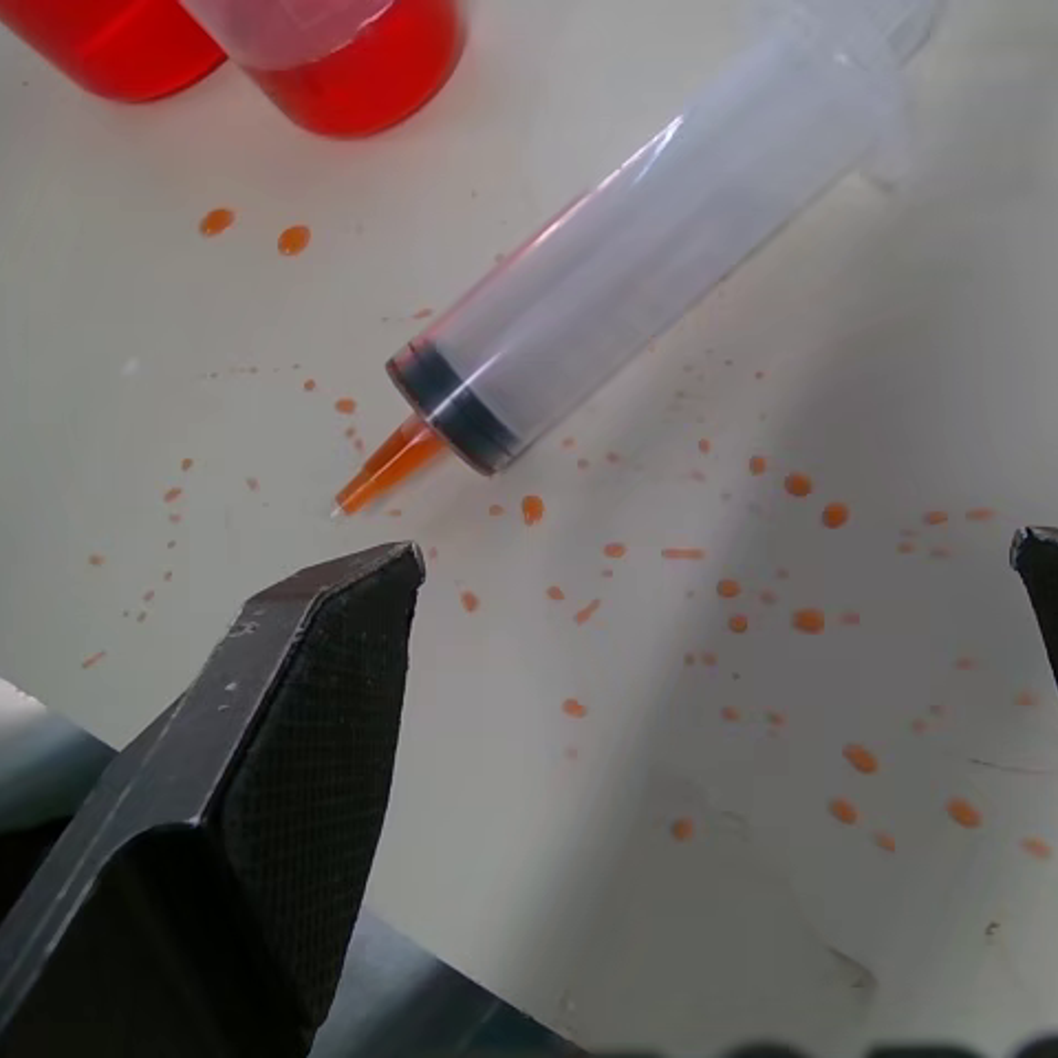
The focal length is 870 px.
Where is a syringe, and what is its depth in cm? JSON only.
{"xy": [807, 104], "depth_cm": 22.5}
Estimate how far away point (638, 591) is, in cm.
20.7
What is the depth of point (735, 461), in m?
0.209
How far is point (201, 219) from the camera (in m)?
0.286
